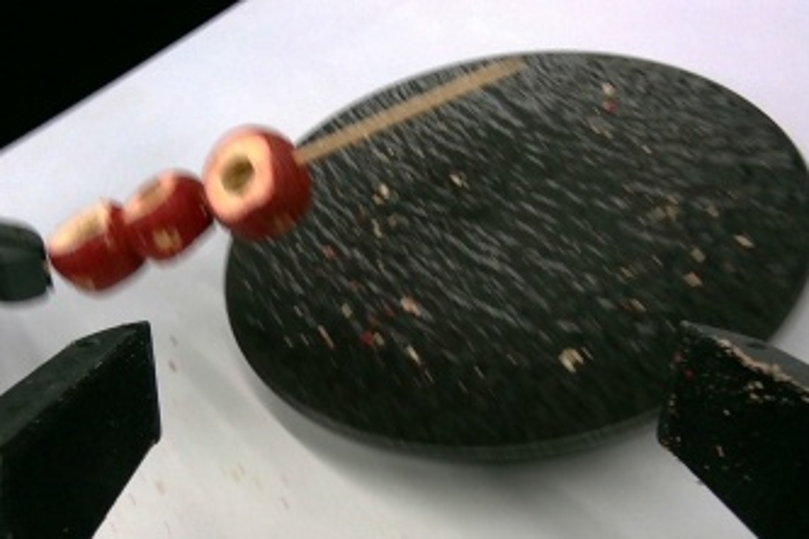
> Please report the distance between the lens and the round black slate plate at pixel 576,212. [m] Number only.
0.198
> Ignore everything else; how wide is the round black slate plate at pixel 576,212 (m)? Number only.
0.190
